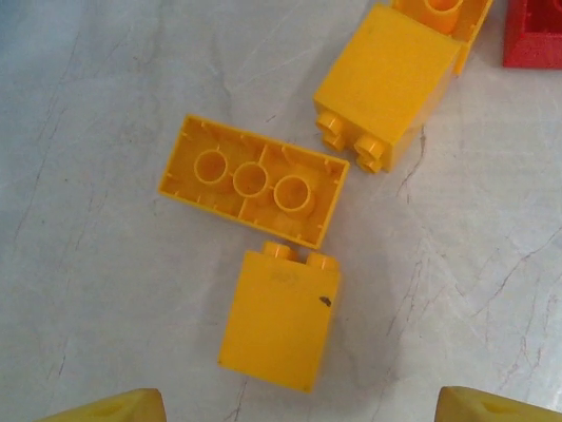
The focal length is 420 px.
Operator: To widen the gap between the yellow lego seen at column 284, row 306 and the yellow brick seen at column 389, row 78 by moving only the yellow lego seen at column 284, row 306, should it be shoved right or left in the image?
[A] right [B] left
Robot: B
Operator: Suppose the frame gets spun around a half turn. Would the yellow brick seen at column 389, row 78 then be to the right or left of the yellow lego seen at column 284, row 306?
[A] right [B] left
Robot: B
Operator: Which direction of camera yaw, left or right, would take the orange lego seen at column 454, row 18 farther from the middle of the image?
[A] left [B] right
Robot: A
Operator: Looking from the bottom of the picture upward, is the yellow brick seen at column 389, row 78 seen later than the yellow lego seen at column 284, row 306?
[A] yes [B] no
Robot: A
Operator: To move the orange lego seen at column 454, row 18 away from the middle of the image, do I slide it left or right?
[A] right [B] left
Robot: A
